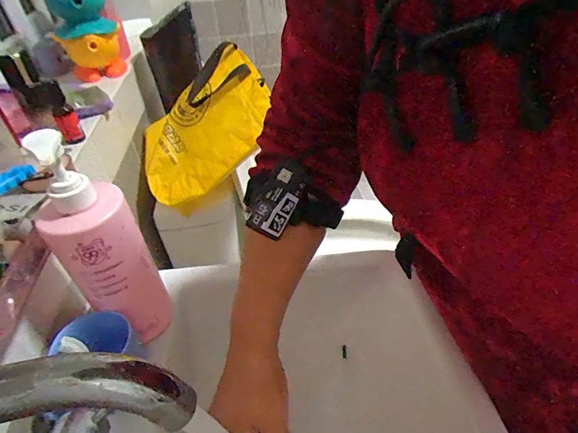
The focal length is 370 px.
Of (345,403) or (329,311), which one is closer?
(345,403)

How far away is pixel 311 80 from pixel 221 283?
346mm

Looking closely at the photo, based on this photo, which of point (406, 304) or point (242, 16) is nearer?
point (406, 304)

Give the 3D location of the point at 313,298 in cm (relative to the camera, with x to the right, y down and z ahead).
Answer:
(3.5, 11.8, 52.1)

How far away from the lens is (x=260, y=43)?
159.8cm

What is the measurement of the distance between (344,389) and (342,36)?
1.334 feet

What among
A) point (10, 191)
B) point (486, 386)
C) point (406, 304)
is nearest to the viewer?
point (486, 386)

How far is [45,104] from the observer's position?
564mm

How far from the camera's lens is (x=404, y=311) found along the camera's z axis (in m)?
0.494

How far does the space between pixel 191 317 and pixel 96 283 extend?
6.88 inches

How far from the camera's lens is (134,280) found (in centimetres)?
38.8

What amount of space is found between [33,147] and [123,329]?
214mm

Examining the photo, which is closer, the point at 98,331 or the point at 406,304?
the point at 98,331

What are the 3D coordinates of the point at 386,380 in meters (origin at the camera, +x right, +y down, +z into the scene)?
(0.123, 0.207, 0.463)

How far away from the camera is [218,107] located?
62.9 centimetres

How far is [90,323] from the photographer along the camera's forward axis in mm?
393

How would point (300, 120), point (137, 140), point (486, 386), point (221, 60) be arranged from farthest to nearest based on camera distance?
1. point (137, 140)
2. point (221, 60)
3. point (486, 386)
4. point (300, 120)

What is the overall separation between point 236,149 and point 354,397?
1.313 feet

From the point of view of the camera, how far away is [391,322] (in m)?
0.493

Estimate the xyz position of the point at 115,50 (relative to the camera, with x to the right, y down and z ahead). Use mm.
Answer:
(-350, -334, 737)

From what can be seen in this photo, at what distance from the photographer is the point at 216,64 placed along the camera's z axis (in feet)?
2.175

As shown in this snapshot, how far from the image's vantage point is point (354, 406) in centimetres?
45.4

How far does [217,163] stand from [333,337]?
33.2 centimetres
